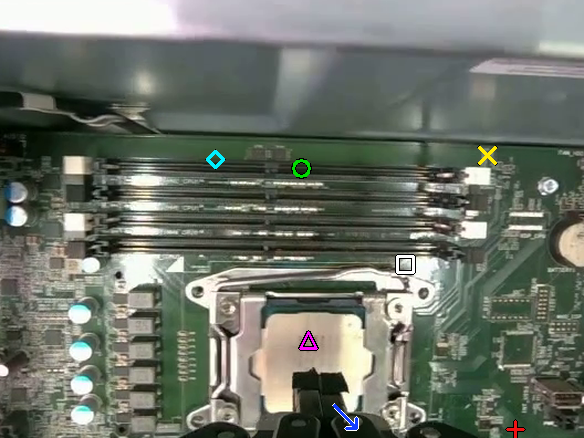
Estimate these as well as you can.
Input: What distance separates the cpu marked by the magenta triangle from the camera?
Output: 17.8 centimeters
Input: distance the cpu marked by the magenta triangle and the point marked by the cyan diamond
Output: 8.2 centimeters
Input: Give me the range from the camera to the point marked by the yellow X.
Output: 18.6 centimeters
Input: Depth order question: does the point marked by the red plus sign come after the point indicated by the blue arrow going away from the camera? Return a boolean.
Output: true
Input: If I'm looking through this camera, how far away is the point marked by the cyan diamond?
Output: 17.6 centimeters
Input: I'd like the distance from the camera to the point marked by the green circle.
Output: 17.9 centimeters
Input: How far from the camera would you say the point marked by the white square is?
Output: 18.6 centimeters
